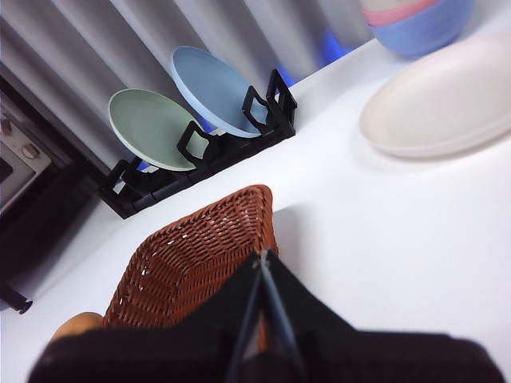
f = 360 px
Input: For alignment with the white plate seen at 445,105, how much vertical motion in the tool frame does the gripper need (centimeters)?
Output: 1.2 centimeters up.
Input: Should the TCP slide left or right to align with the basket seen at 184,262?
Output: Left.
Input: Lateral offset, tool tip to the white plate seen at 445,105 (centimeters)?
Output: 21.1 centimeters to the right.
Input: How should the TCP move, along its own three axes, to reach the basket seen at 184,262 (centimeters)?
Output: 9.5 centimeters to the left, 17.0 centimeters down and 27.4 centimeters forward.
